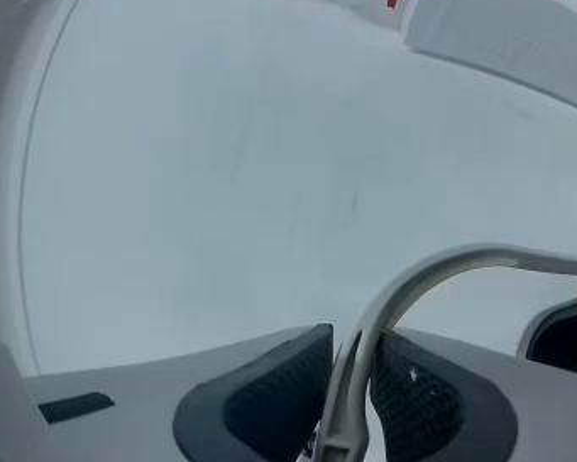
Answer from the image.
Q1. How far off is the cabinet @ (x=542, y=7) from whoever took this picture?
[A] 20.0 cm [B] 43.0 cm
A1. [A]

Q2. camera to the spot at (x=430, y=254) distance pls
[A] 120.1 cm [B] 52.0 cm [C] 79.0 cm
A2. [B]

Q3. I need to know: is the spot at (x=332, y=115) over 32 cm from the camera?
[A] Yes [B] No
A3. [A]

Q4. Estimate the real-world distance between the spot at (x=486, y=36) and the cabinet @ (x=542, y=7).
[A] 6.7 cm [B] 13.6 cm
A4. [B]

